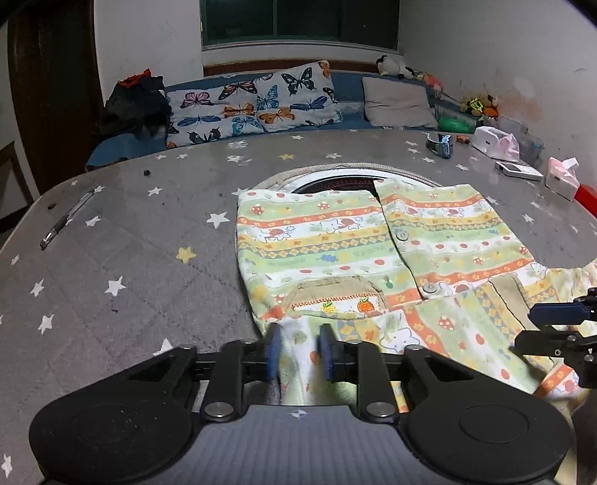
**Find the grey star-patterned table and give the pixel.**
[130, 243]

**Find the distance between the round inset located at [343, 181] and the camera. (Unit: inches)**
The estimated depth of the round inset located at [343, 181] from the camera is 14.3 inches.

**Point to a pen.**
[65, 218]

**Is it point [234, 105] or point [306, 255] that's farther from the camera?**
Given point [234, 105] and point [306, 255], the farther one from the lens is point [234, 105].

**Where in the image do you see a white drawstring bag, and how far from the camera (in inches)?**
This photo doesn't show any white drawstring bag.

